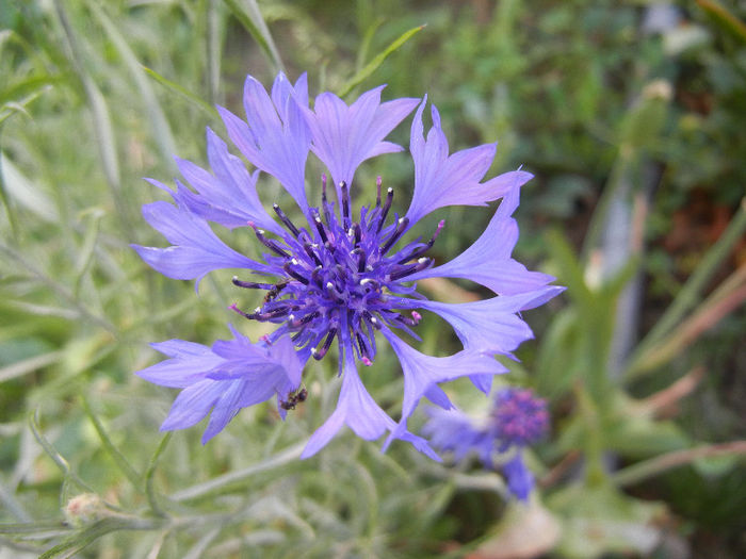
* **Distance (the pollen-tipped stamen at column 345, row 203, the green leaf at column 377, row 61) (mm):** 17
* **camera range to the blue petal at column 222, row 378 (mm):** 83
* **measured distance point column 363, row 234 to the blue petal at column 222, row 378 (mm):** 28
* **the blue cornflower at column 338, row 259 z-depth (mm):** 102
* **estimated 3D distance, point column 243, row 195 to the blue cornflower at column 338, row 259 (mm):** 13
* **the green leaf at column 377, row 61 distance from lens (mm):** 93
